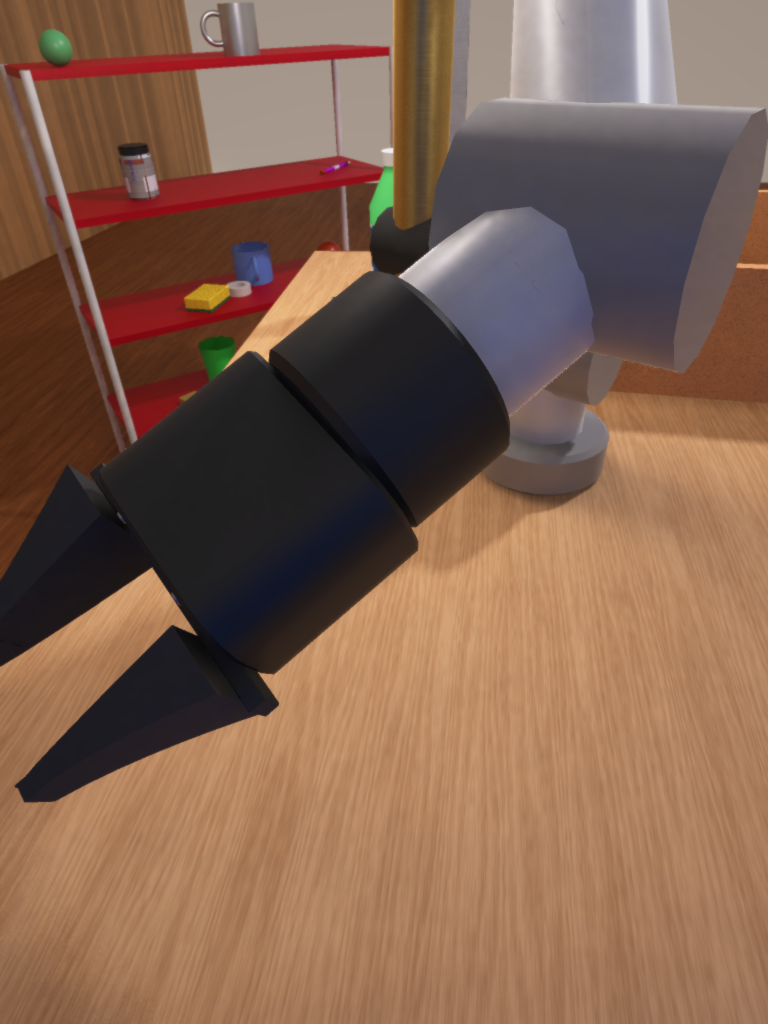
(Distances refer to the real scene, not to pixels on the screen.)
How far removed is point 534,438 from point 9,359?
99.48 inches

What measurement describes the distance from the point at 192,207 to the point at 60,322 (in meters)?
1.737

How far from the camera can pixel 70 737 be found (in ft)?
0.617

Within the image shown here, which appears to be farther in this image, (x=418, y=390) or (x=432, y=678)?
(x=432, y=678)

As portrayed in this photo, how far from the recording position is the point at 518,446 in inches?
19.65

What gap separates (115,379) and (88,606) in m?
1.293

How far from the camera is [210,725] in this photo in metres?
0.204

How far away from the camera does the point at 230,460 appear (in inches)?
7.66

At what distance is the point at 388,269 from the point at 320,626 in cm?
39.0

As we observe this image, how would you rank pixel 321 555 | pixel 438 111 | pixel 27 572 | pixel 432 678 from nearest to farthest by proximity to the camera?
pixel 321 555
pixel 27 572
pixel 432 678
pixel 438 111

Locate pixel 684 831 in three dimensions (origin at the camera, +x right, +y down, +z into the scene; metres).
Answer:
(0.135, 0.144, 0.300)

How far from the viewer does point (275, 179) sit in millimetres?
1465

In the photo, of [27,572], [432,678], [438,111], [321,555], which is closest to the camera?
[321,555]

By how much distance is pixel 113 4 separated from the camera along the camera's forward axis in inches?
148.97

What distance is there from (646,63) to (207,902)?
0.359 m

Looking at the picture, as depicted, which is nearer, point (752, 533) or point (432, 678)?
point (432, 678)

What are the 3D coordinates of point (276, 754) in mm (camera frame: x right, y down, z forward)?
(-54, 123, 337)

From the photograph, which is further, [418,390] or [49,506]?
[49,506]

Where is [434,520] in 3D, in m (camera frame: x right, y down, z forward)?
(0.037, 0.006, 0.487)

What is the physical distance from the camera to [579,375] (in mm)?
442

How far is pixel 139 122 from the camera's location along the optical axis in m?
4.138

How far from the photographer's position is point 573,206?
0.194 metres

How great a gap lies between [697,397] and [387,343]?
53.0cm
